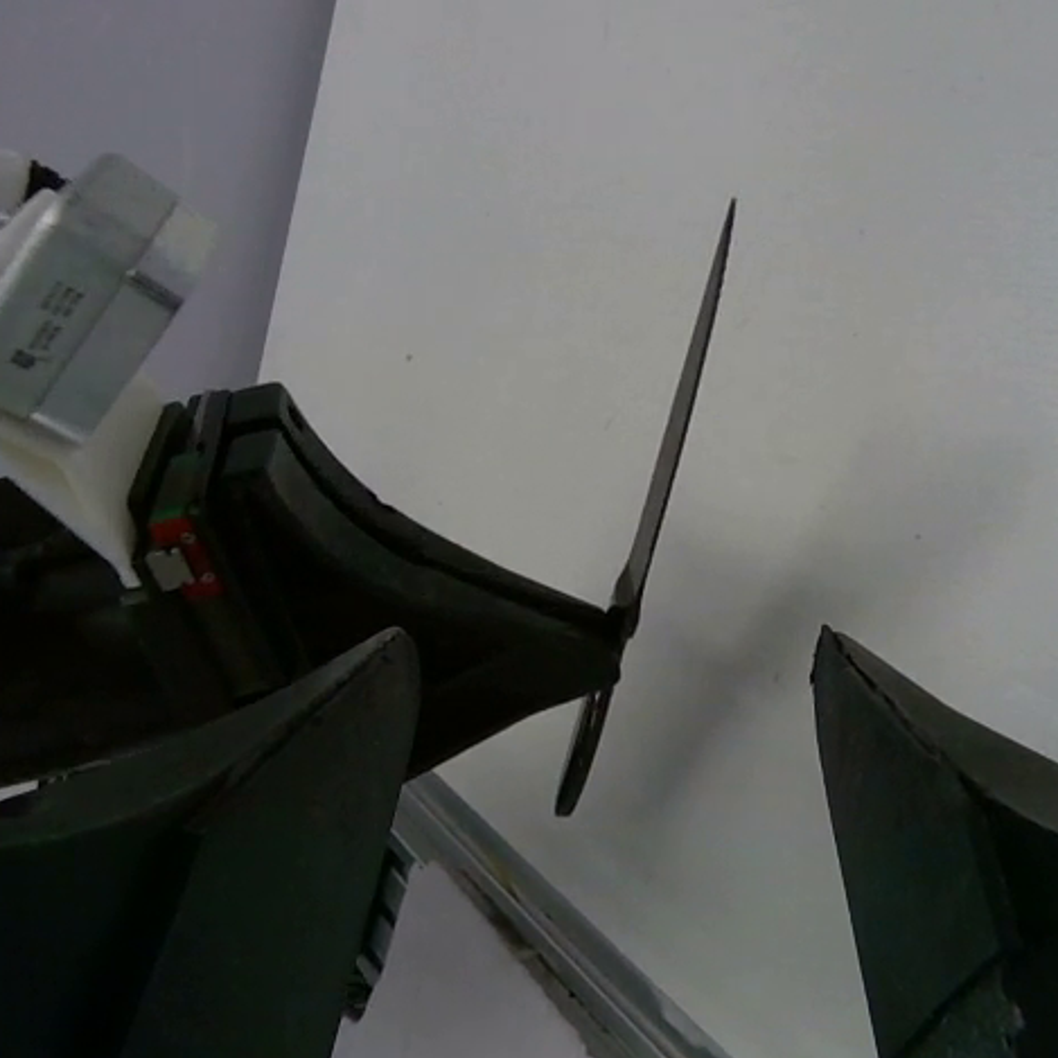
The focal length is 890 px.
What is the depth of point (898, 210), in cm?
29.7
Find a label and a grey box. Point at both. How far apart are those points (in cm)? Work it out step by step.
Label: at (50, 323), depth: about 14.5 cm
Grey box: at (113, 228), depth: about 14.6 cm
Offset across the image: about 1.9 cm
Depth offset = 14.6 - 14.5 = 0.1 cm
Straight-line distance = sqrt(offset across the image^2 + depth offset^2) = sqrt(1.9^2 + 0.1^2) = 1.9 cm
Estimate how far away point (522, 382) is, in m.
0.45
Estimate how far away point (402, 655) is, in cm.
14.0
